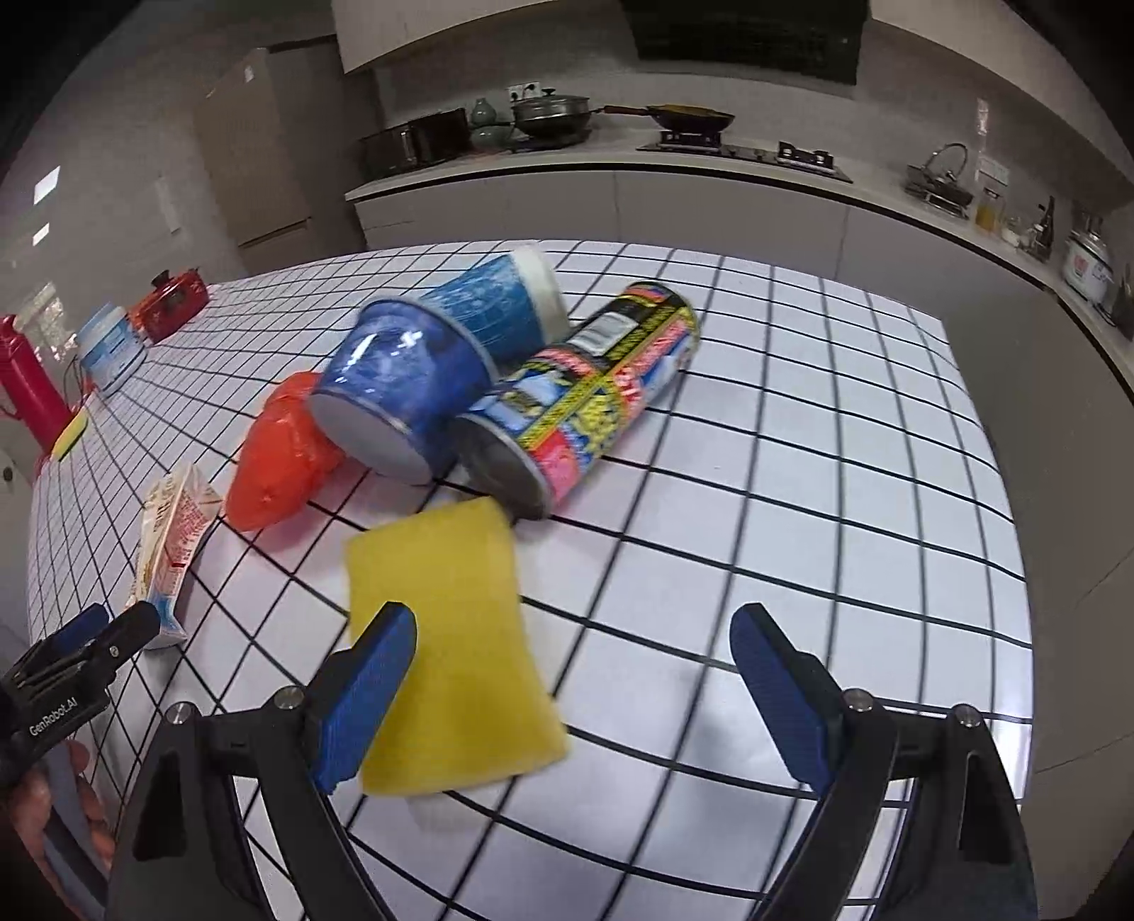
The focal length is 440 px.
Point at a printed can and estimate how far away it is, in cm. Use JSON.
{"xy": [529, 439], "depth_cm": 14.6}
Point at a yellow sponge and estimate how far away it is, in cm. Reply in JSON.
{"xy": [470, 718], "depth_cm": 11.2}
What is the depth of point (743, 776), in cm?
10.7
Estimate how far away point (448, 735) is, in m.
0.11
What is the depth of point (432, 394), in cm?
16.0
